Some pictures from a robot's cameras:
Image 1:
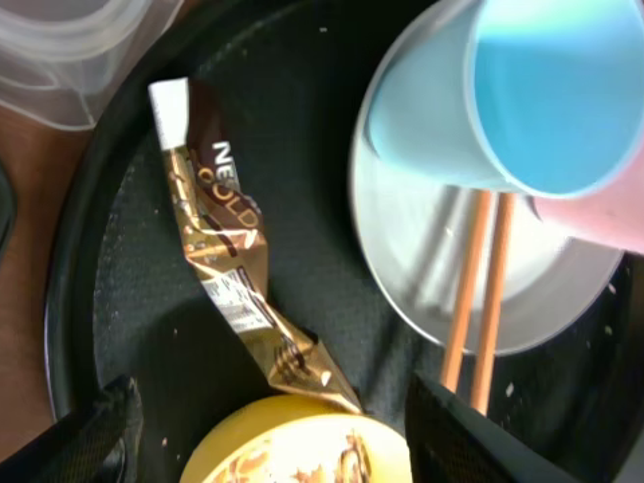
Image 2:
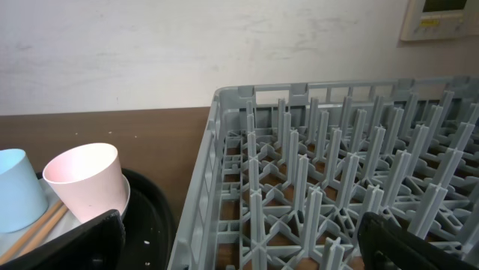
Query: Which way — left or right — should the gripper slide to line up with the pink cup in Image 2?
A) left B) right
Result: A
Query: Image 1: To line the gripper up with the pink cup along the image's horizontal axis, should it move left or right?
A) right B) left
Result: A
